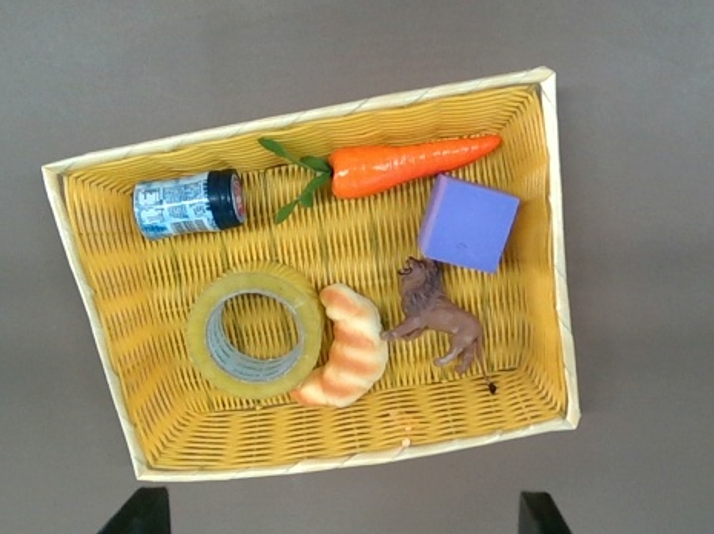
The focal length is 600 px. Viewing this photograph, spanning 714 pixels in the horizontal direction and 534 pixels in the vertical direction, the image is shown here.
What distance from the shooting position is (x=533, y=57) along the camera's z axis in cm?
48.6

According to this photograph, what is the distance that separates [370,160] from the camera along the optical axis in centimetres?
47.7

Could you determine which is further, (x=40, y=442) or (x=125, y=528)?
(x=40, y=442)

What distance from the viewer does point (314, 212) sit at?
521 mm

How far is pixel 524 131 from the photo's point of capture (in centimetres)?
46.3

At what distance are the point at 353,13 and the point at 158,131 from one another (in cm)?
19.1

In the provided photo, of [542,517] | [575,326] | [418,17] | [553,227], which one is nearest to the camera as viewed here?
[542,517]

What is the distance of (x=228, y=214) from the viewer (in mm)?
480

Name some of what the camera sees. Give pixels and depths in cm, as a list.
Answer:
- croissant [343, 347]: 51.1 cm
- yellow basket [95, 289]: 49.4 cm
- tape [258, 330]: 54.9 cm

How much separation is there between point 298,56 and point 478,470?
414mm

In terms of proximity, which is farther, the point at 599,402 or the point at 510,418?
the point at 599,402

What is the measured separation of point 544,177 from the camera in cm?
45.0

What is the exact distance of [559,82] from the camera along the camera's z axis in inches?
19.25

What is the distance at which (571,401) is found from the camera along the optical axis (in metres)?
0.475

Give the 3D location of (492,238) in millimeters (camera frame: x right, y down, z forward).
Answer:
(105, -22, 456)

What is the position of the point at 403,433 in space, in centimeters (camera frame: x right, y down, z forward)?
(4.0, 14.5, 51.1)

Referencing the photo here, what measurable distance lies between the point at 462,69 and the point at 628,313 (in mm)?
262

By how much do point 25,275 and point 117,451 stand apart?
18.9cm
